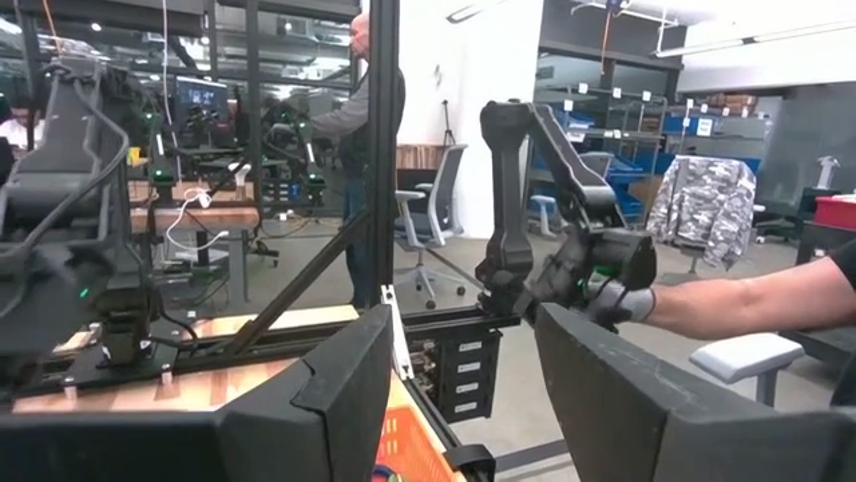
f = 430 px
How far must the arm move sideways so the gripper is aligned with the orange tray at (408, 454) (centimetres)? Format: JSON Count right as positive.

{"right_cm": -3.5}

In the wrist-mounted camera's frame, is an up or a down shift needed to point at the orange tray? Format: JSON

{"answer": "down"}

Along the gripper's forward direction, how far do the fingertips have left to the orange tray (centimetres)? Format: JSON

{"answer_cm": 26.0}

